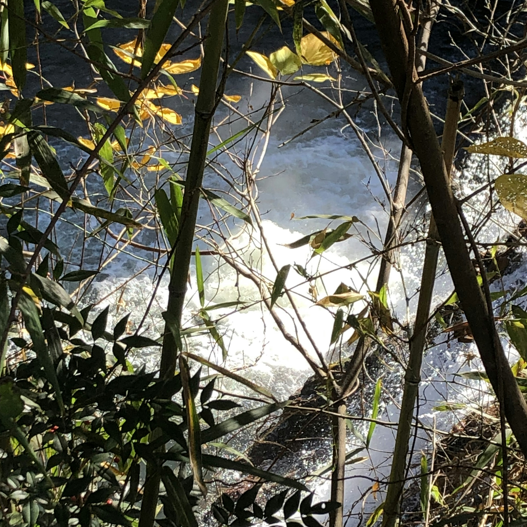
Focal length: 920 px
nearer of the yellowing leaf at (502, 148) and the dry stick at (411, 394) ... yellowing leaf
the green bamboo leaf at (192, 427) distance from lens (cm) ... 146.8
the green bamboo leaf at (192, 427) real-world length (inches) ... 8.9
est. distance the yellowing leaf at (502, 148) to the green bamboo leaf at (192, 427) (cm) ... 66.5
